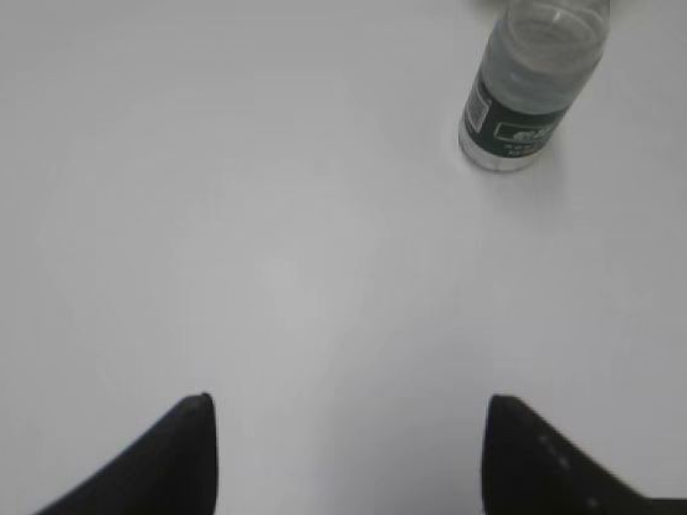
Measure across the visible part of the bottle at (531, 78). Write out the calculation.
Actual size ≈ 5.4 cm
Edge pixels: (482, 61), (577, 95)
Size in pixels = √((577 − 482)² + (95 − 61)²) = 101 px
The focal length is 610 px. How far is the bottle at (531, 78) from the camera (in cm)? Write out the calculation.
Distance from the camera = focal length × actual size / size in pixels = 610 × 5.4 / 101 = 32.6 cm
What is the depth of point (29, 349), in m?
0.384
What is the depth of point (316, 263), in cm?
39.7
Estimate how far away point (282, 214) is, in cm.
40.8
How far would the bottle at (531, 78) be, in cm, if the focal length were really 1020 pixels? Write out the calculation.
Distance from the camera = focal length × actual size / size in pixels = 1020 × 5.4 / 101 = 54.5 cm
